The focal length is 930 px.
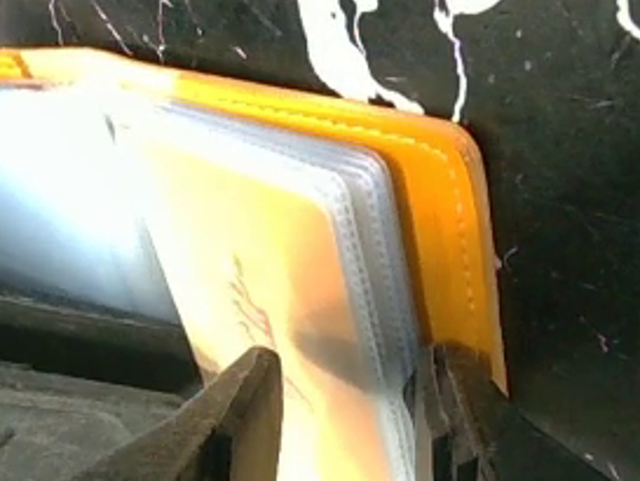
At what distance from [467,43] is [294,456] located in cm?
10.0

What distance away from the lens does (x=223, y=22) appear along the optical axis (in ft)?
0.48

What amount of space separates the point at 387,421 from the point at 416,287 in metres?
0.03

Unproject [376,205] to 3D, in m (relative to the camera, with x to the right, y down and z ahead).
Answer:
(0.008, -0.005, 0.129)

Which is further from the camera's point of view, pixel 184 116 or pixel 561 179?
pixel 184 116

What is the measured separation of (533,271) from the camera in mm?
129

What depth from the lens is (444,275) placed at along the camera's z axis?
0.440 ft

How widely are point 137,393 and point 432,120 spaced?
0.09 m

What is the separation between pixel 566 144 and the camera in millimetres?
113

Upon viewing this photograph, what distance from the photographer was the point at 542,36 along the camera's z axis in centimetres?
10.7

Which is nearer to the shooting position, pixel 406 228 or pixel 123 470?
pixel 123 470

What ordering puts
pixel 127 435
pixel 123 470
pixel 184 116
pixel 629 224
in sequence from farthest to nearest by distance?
pixel 127 435, pixel 184 116, pixel 629 224, pixel 123 470

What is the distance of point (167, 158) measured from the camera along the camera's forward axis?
158mm

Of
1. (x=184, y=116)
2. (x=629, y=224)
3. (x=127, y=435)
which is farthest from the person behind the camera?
(x=127, y=435)

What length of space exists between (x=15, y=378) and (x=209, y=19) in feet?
0.25

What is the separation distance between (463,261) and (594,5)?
0.141 ft

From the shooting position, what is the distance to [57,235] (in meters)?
0.19

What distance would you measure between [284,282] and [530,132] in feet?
0.17

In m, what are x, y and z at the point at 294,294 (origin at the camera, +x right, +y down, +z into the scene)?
(-0.004, 0.009, 0.151)

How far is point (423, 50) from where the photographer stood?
0.12 meters

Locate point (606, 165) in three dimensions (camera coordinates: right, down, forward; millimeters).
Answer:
(35, -9, 111)

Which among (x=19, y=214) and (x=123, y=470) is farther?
(x=19, y=214)

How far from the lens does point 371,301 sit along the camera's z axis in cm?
13.9
